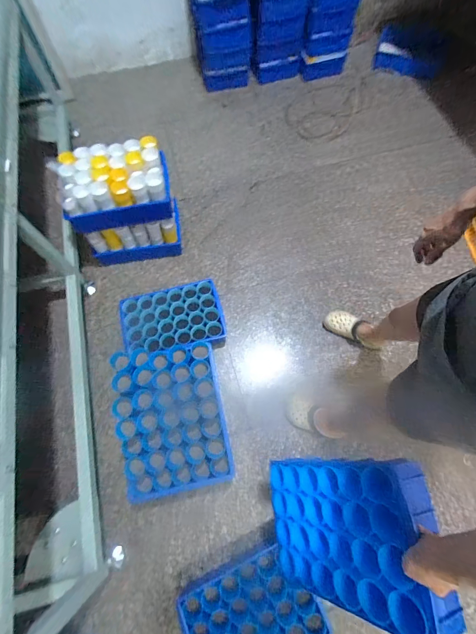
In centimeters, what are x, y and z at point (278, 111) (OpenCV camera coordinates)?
(23.9, -121.2, 172.1)

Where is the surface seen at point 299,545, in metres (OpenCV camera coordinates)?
(0.149, 0.554, 0.710)

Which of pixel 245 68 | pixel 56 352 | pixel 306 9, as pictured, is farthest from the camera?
pixel 245 68

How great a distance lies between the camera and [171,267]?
4.724ft

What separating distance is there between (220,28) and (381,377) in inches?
79.49

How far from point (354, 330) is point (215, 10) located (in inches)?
72.45

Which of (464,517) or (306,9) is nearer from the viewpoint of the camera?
(464,517)

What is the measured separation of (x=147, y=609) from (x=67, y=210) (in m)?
1.469

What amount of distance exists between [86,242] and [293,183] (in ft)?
3.529

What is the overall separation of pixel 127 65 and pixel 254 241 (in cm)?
178.9

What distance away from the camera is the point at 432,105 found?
178.3 centimetres

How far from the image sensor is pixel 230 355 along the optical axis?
1.253m

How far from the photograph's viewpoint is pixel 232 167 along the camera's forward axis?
163.1cm

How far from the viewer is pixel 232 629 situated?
0.880 m

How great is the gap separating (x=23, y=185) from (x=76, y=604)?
1.857m

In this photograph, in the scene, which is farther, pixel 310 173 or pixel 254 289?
pixel 310 173

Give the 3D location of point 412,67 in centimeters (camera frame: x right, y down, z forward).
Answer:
(110.0, -156.8, 184.0)

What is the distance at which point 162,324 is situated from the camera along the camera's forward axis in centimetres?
122.7

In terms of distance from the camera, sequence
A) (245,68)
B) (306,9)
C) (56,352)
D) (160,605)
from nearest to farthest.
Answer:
(160,605), (56,352), (306,9), (245,68)

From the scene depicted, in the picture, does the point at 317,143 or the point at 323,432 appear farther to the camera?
the point at 317,143

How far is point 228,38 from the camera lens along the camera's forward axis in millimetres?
1663

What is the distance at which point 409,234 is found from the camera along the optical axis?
1425 mm

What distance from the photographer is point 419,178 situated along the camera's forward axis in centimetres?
157.1
